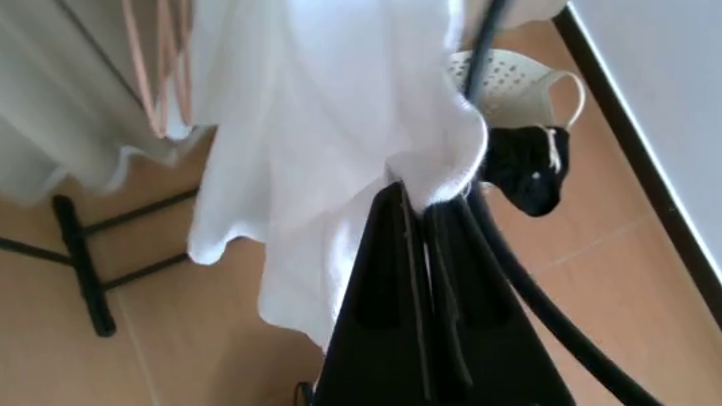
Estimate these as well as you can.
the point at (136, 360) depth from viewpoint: 1.17 m
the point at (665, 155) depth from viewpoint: 1.41 m
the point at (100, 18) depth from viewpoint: 0.77 m
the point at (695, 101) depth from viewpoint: 1.25 m
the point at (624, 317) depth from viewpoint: 1.38 m
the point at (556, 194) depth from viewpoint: 1.12 m
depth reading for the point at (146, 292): 1.22 m
